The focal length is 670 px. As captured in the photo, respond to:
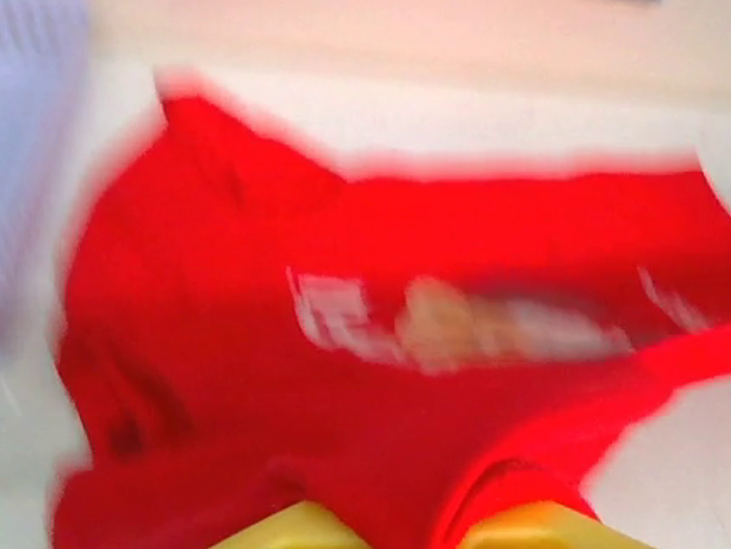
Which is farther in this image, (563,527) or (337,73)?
(337,73)

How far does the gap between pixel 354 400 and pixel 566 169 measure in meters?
0.357

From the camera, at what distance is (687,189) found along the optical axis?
67.7cm

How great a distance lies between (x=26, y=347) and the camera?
458mm

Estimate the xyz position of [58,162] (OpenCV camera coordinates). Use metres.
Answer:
(-0.243, -0.090, 0.546)

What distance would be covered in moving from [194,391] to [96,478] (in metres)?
0.074

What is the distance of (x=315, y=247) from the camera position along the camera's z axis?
0.549 meters

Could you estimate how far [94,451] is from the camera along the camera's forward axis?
1.372ft

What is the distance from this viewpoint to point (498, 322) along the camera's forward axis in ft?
1.732

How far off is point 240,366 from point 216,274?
0.084 metres

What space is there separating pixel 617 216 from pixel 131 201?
1.442ft

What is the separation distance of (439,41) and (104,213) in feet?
1.271

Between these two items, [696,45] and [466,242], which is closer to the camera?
[466,242]

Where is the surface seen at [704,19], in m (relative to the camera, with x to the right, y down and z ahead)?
(0.382, -0.287, 0.713)

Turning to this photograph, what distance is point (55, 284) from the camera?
1.611 feet

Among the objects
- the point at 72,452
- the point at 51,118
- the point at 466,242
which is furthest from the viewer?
the point at 466,242

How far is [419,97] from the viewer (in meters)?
0.698

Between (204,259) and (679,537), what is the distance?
39.1 centimetres

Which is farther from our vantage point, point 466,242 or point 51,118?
point 466,242

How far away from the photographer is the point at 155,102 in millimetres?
629

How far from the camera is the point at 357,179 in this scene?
0.606m

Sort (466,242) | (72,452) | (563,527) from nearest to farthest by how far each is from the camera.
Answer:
1. (563,527)
2. (72,452)
3. (466,242)

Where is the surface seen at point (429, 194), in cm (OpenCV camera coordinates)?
(5.9, -7.3, 60.7)
